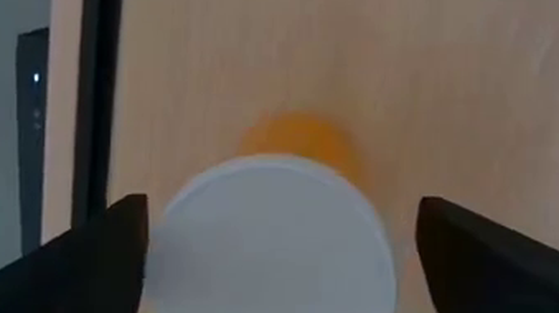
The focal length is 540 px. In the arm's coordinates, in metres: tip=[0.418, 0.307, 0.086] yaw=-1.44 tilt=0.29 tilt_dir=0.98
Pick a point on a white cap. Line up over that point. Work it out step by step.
White cap: at (269, 284)
Spot straight below the gripper: (295, 225)
Error right in the picture ≈ -0.002 m
Error up in the picture ≈ -0.004 m
Picture right, in the arm's axes = (cos(yaw), sin(yaw)) = (cos(-1.44), sin(-1.44)) = (0.130, -0.991)
Picture up, in the arm's axes = (-sin(yaw), cos(yaw)) = (0.991, 0.130)
Move = error right · picture right + error up · picture up = -0.002 · (0.130, -0.991) + (-0.004) · (0.991, 0.130) = (-0.004, 0.001) m
New position = tip + move = (0.418, 0.307) + (-0.004, 0.001) = (0.414, 0.308) m
Length of the move = √((-0.004)² + 0.001²) = 0.004 m
Already lined up (within 0.02 m)? 0.004 < 0.02, so yes
